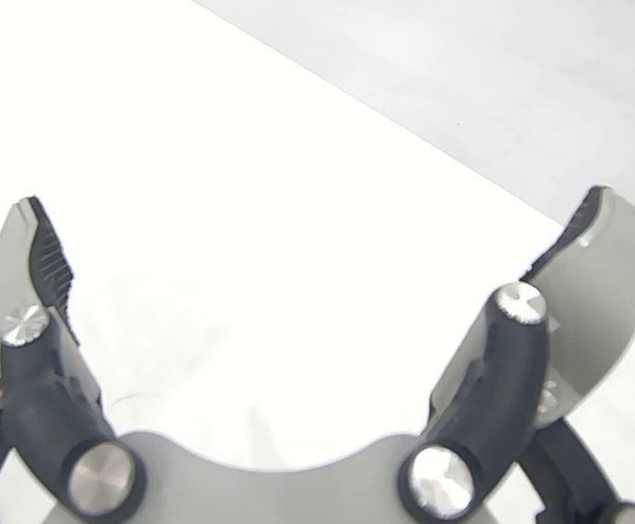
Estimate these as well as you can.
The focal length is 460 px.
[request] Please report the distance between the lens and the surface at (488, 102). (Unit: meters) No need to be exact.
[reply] about 1.10 m
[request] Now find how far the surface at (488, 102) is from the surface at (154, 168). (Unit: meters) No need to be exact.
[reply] about 0.97 m
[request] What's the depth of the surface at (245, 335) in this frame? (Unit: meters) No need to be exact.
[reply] about 0.33 m
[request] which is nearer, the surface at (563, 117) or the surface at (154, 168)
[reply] the surface at (154, 168)
